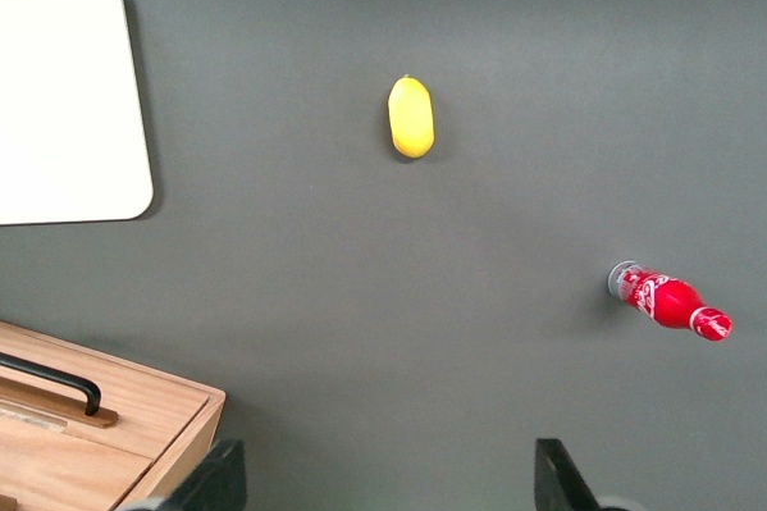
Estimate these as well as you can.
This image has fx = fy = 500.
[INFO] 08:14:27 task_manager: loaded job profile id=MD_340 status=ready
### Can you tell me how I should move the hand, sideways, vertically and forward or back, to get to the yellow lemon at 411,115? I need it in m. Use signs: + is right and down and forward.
(0.004, -0.177, 0.391)

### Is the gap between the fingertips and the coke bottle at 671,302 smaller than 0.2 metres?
No

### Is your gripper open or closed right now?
It is open.

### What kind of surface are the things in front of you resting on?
They are resting on a plain, smooth grey surface.

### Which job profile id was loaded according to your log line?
The loaded job profile id was MD_340.

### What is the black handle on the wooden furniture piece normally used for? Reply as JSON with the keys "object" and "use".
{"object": "black handle", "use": "gripping to pull something open or push it closed"}

